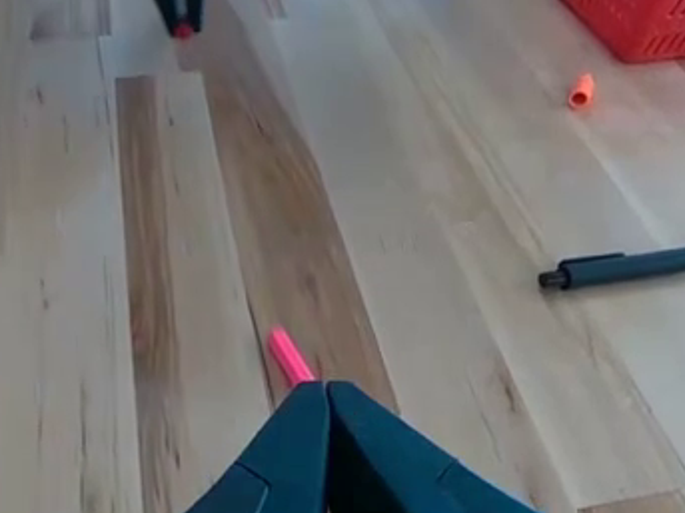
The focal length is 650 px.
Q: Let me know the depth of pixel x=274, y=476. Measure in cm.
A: Close to 6.9 cm.
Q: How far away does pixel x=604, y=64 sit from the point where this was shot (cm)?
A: Pixel x=604, y=64 sits about 38.4 cm away.
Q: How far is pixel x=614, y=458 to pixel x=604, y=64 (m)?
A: About 0.243 m, straight-line.
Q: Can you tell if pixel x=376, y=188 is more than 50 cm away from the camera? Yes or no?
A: no
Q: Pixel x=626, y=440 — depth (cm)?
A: Estimated at 22.6 cm.
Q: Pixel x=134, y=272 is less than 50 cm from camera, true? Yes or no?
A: yes
